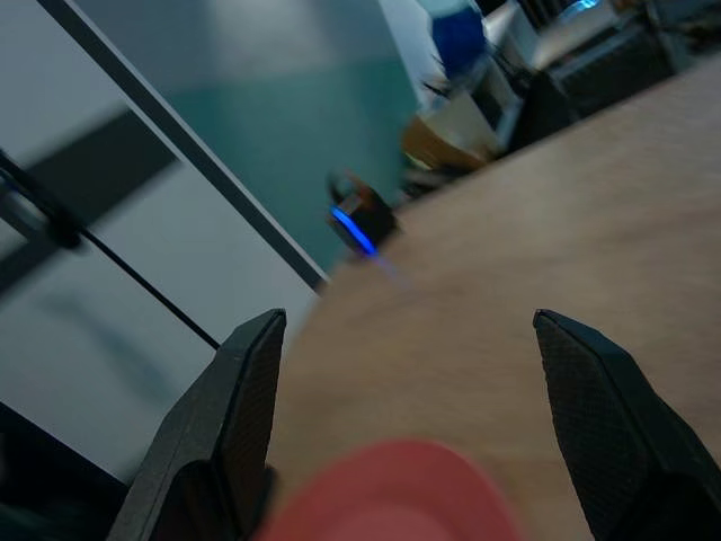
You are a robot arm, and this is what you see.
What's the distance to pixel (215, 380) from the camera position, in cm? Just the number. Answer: 7.7
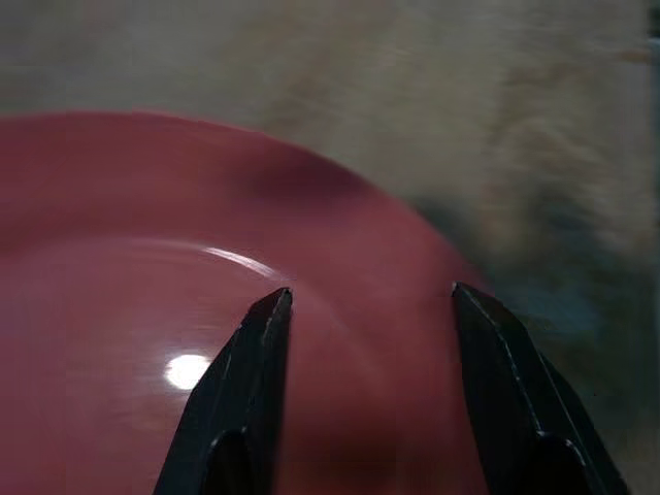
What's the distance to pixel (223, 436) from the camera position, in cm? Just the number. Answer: 6.5
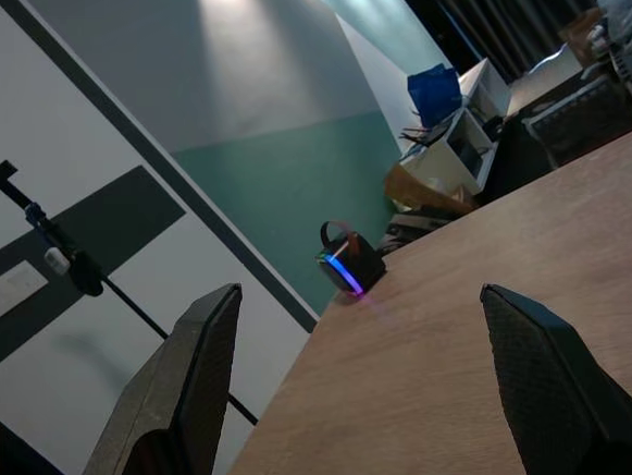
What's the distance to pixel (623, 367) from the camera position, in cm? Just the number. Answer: 24.8
